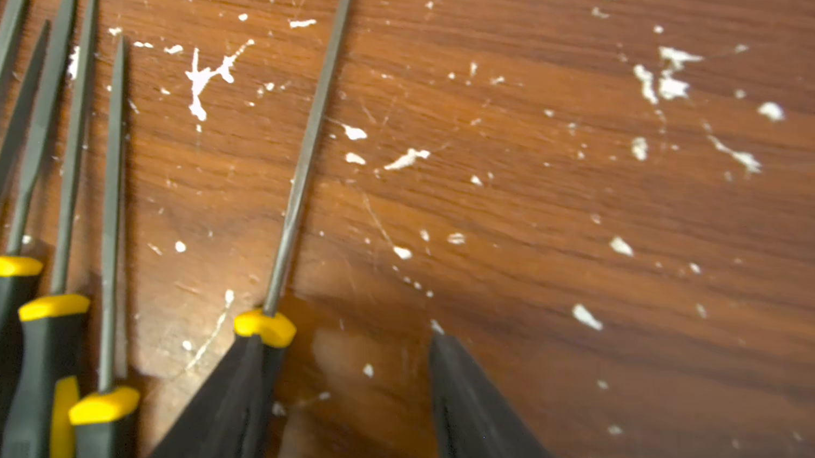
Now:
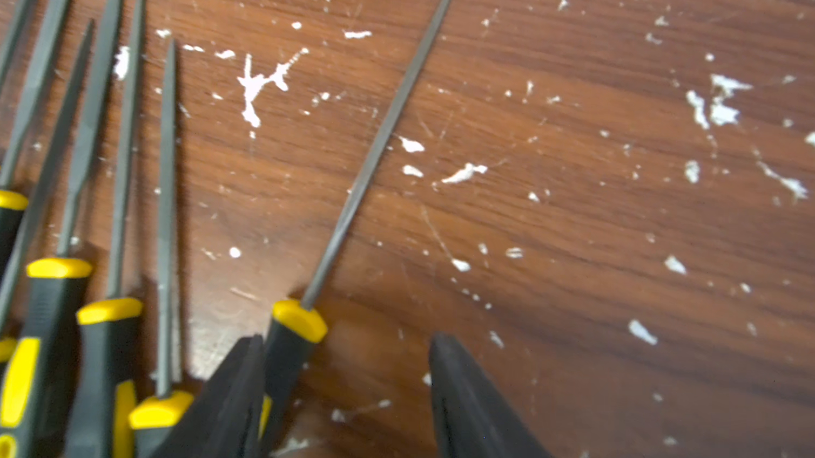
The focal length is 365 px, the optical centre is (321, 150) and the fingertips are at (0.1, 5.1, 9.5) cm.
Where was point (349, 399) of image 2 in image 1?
[291, 393]
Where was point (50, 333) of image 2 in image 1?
out of view
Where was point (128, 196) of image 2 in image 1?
[76, 193]
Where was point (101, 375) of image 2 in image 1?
[40, 371]
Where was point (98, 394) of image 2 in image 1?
[36, 390]
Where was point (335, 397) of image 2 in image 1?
[278, 391]
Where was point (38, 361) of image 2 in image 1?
out of view
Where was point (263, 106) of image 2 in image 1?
[209, 99]
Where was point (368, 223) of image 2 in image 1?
[310, 213]
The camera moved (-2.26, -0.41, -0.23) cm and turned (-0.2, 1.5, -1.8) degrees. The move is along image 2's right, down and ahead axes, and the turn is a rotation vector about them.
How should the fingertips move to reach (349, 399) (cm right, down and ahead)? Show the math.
Same point in image 1: (291, 393)
Lens distortion: small
With the camera's turn undone = (291, 393) rotated by (0.2, -1.5, 1.8) degrees = (274, 391)
Disparity in x = 274 - 349 = -75 px
Pixels from centre = 274 - 321 = -47 px
Depth = (focal length * move right - pixels from centre * move ahead) / disparity = (365 * (-2.26) - (-47) * (-0.23)) / (-75) = (-824.9 - 10.81) / (-75) = -835.71 / (-75) = 11.1 cm
Right of the camera: about 0.8 cm
Down from the camera: about 7.1 cm
From the fingertips = (right, down, depth) - fingertips = (0.8, 7.1, 11.1) - (0.1, 5.1, 9.5) = (0.7, 2.0, 1.6) cm
Between the fingers? no
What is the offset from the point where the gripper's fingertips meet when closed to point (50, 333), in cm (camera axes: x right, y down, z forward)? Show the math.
Same point in image 1: out of view, so can't triangulate
Depth: about 11.7 cm
Right of the camera: about -8.8 cm
Down from the camera: about 5.5 cm
From the fingertips = (right, down, depth) - fingertips = (-8.8, 5.5, 11.7) - (0.1, 5.1, 9.5) = (-8.9, 0.4, 2.2) cm
Between the fingers? no
